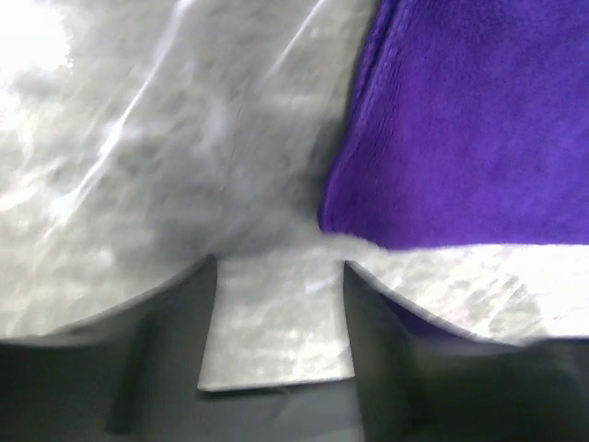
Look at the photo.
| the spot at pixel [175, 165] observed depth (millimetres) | 123 |
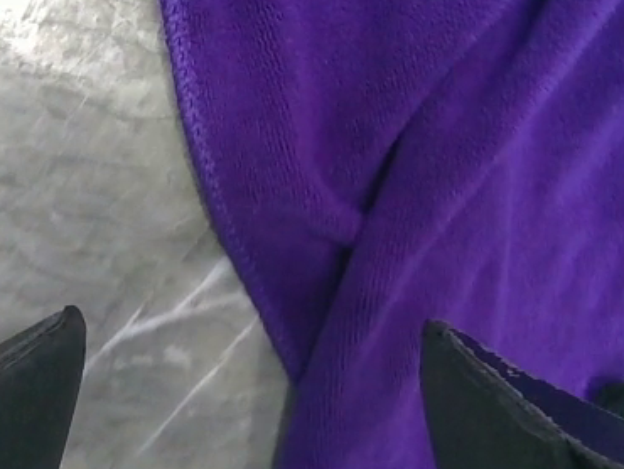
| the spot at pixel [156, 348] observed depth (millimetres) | 180 |
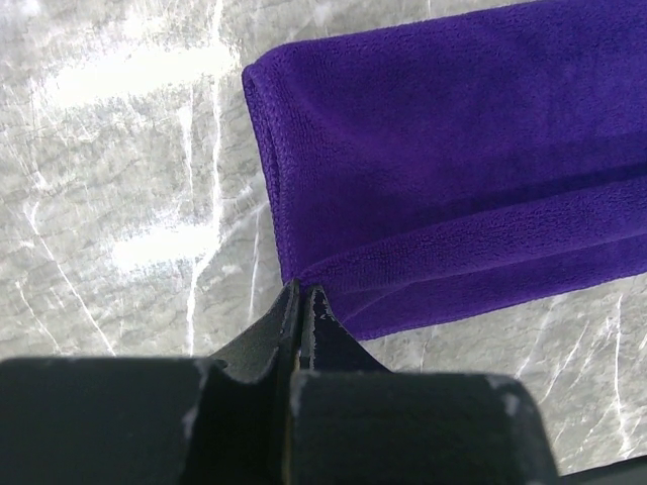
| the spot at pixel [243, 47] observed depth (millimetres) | 163 |
